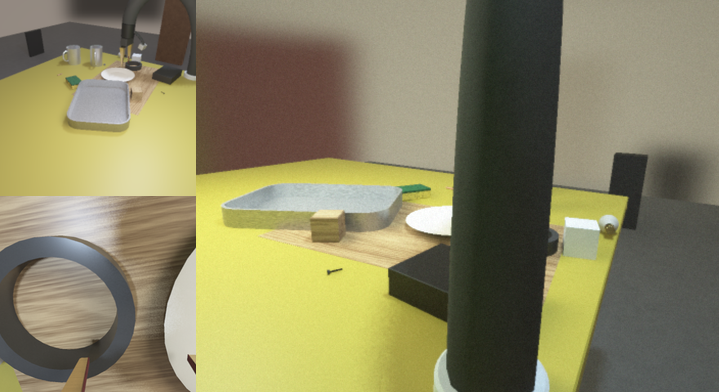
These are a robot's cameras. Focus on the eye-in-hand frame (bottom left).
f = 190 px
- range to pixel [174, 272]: 0.13 metres
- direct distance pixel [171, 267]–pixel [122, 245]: 0.04 metres
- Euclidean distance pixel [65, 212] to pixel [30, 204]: 0.02 metres
